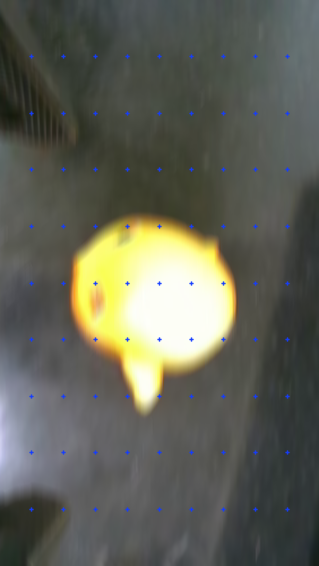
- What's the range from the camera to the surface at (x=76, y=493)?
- Approximately 248 millimeters.
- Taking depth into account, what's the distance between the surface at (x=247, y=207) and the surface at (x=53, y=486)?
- Approximately 257 millimeters.
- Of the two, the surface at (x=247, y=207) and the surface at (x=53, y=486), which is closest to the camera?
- The surface at (x=53, y=486).
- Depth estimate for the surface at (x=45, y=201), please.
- Approximately 262 millimeters.
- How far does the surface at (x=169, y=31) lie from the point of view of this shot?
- Approximately 303 millimeters.
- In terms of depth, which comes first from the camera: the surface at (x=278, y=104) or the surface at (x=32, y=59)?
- The surface at (x=32, y=59).
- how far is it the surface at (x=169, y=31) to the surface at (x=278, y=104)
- Approximately 111 millimeters.
